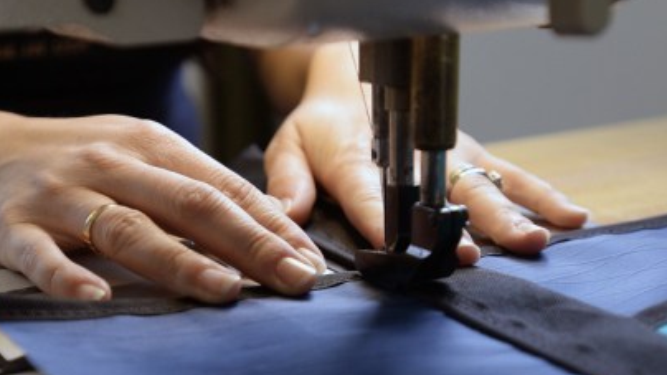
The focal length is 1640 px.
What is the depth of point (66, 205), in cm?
67.7
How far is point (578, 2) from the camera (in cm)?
51.9
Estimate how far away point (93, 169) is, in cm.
68.3
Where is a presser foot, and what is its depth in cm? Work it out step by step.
Pixel: (418, 251)
Opposite edges: (368, 281), (468, 215)
Span in pixels = sqrt((468 - 368)^2 + (281 - 215)^2) = 120 px
True span: about 4.6 cm
Depth = focal length * true span / span in pixels = 1640 * 4.6 / 120 = 62.9 cm
